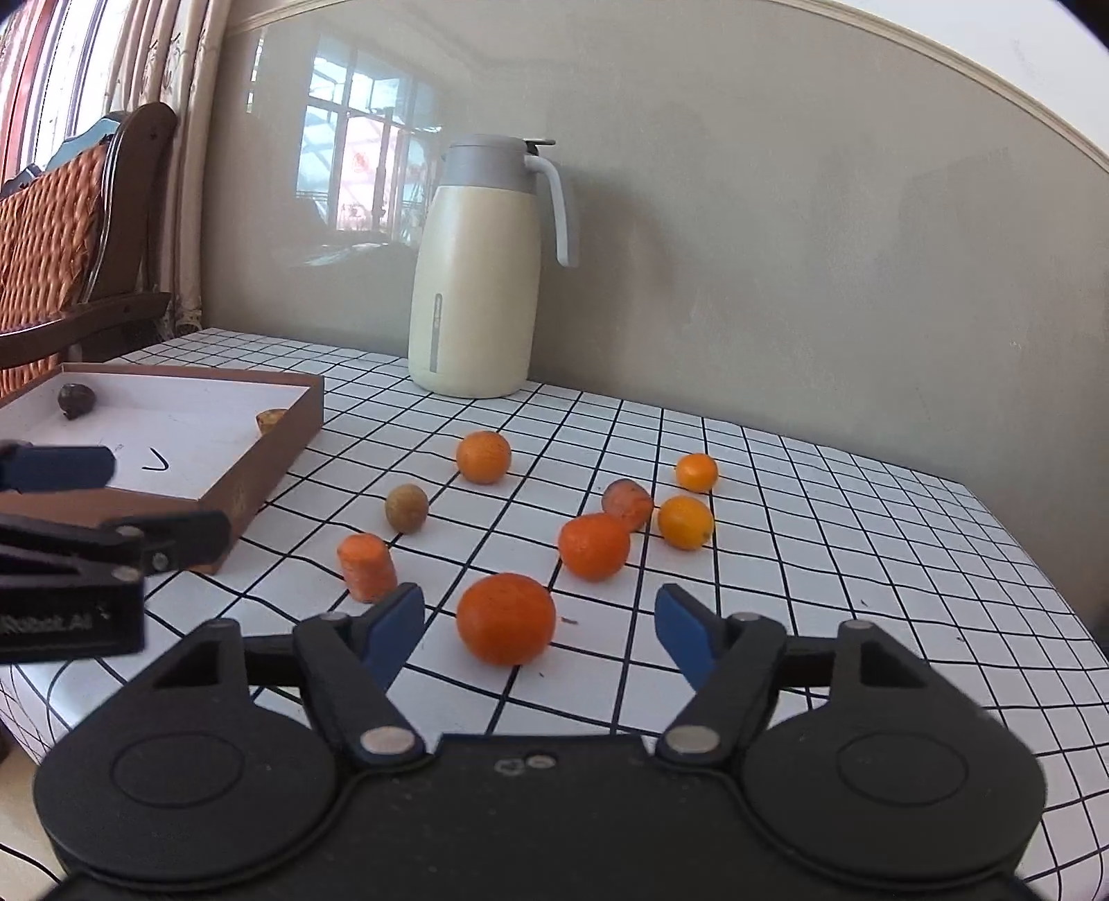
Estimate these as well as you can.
Question: A graduated filter darkens the photo progressively toward its bottom edge. Which of the round orange located at (483,455) or the orange fruit located at (506,614) gets darkened more?
Answer: the orange fruit

Question: If a spotlight crossed the photo starting at the left edge, would it light the carrot stub before or after lighting the centre?
Answer: before

